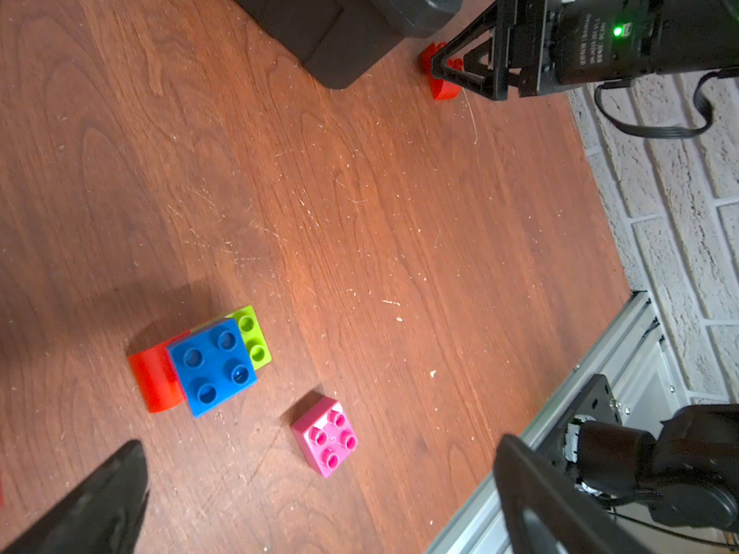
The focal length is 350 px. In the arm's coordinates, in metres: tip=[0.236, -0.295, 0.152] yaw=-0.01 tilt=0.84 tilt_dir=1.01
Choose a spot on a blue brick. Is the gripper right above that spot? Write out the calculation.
Blue brick: pixel (212, 367)
Where the gripper would land: (235, 399)
Gap right in the image ≈ -0.011 m
Gap up in the image ≈ 0.014 m
Image right, in the arm's axes = (cos(yaw), sin(yaw)) = (cos(-0.01), sin(-0.01)) = (1.000, -0.010)
Image up, in the arm's axes = (-sin(yaw), cos(yaw)) = (0.010, 1.000)
Move = gap right × image right + gap up × image up = -0.011 × (1.000, -0.010) + 0.014 × (0.010, 1.000) = (-0.011, 0.014) m
New position = tip + move = (0.236, -0.295) + (-0.011, 0.014) = (0.225, -0.281) m
Length of the move = √((-0.011)² + 0.014²) = 0.018 m
Lined up (within 0.02 m)? 0.018 < 0.02, so yes
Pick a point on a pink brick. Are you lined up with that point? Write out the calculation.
Pink brick: pixel (326, 435)
Where the gripper would land: (235, 399)
Gap right in the image ≈ 0.071 m
Gap up in the image ≈ -0.032 m
Image right, in the arm's axes = (cos(yaw), sin(yaw)) = (cos(-0.01), sin(-0.01)) = (1.000, -0.010)
Image up, in the arm's axes = (-sin(yaw), cos(yaw)) = (0.010, 1.000)
Move = gap right × image right + gap up × image up = 0.071 × (1.000, -0.010) + (-0.032) × (0.010, 1.000) = (0.071, -0.033) m
New position = tip + move = (0.236, -0.295) + (0.071, -0.033) = (0.307, -0.328) m
Length of the move = √(0.071² + (-0.033)²) = 0.078 m
Lined up (within 0.02 m)? 0.078 ≥ 0.02, so no
